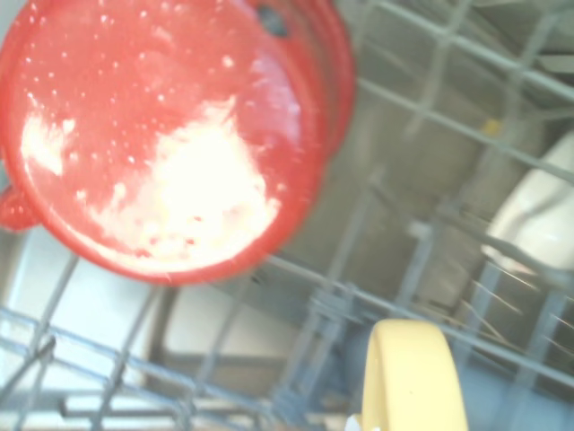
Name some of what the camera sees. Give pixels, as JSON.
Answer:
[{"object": "rack", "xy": [466, 117]}, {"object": "red cup", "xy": [170, 135]}]

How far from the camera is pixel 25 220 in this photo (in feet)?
0.512
